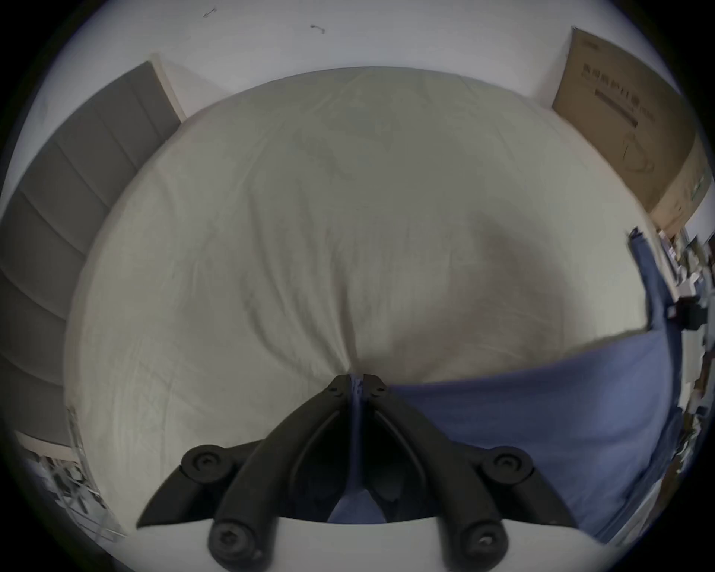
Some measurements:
Which is closer to the camera if you compare the point at (332, 211) and the point at (505, 356)?
the point at (505, 356)
Now find how far the point at (505, 356) is from the point at (278, 118). In metres, please.
0.404 m
distance from camera to the point at (377, 311)? In metres, please.
0.118 m
Could you estimate how far the point at (384, 258) is from the camera? In metres, please.
0.131 m
From this vantage point, how far off is the point at (524, 349)? In metres, please.
0.101 m
Say how far the point at (377, 311) is from the point at (332, 211). In metres, please.
0.083 m
I'd like to know which is nearer the camera: the point at (278, 118) or the point at (181, 238).
the point at (181, 238)
